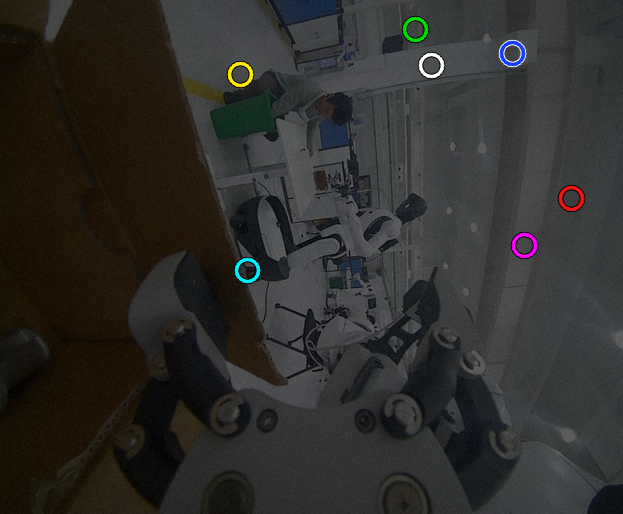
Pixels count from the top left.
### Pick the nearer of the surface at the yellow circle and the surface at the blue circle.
the surface at the yellow circle

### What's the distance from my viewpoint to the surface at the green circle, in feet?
19.1 feet

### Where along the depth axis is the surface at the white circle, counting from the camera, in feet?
17.8 feet

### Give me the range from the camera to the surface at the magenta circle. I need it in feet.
17.3 feet

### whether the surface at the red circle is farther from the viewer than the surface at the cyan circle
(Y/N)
Y

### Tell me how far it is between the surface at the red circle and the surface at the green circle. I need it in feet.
18.9 feet

